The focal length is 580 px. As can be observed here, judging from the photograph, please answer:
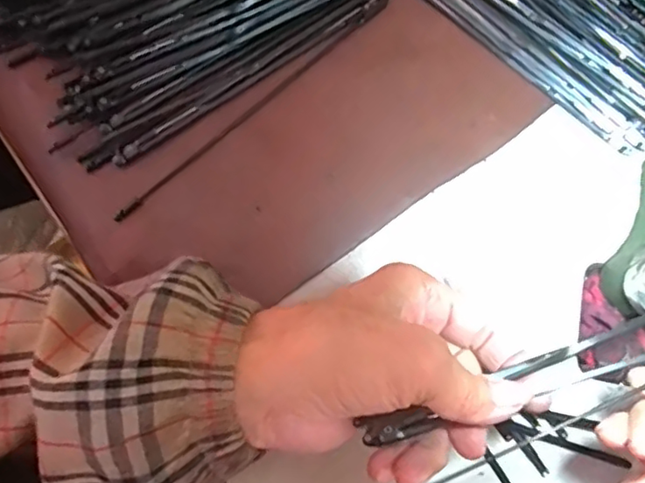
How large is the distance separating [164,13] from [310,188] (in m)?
0.13

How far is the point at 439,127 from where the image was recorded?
0.34 meters

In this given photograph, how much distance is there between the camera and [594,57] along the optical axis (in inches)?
13.47

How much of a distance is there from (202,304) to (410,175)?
0.16m

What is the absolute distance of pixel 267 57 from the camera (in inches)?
13.38

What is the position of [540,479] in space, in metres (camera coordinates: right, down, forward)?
(0.111, 0.121, 0.299)

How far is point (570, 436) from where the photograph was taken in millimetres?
304

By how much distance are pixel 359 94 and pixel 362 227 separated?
7.8cm

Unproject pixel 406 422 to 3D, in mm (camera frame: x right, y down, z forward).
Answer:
(35, 76, 244)

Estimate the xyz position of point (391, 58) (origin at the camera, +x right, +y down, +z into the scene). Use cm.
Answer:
(4.0, -10.7, 34.4)

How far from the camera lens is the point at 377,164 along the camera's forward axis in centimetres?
33.1

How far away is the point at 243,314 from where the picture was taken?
0.730 ft

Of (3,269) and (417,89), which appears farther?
(417,89)

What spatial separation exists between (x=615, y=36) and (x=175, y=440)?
1.063 feet

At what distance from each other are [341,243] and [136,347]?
0.15 m

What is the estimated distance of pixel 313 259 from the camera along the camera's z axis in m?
0.32

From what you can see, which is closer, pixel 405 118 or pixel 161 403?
pixel 161 403

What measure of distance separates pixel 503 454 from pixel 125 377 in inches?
7.83

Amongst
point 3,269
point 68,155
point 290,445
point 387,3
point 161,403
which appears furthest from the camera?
point 387,3

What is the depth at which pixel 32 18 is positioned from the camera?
322mm

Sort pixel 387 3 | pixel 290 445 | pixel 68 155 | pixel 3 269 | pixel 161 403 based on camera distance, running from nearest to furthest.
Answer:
pixel 161 403, pixel 290 445, pixel 3 269, pixel 68 155, pixel 387 3

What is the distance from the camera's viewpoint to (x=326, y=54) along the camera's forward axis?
0.34 m

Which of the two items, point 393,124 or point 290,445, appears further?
point 393,124
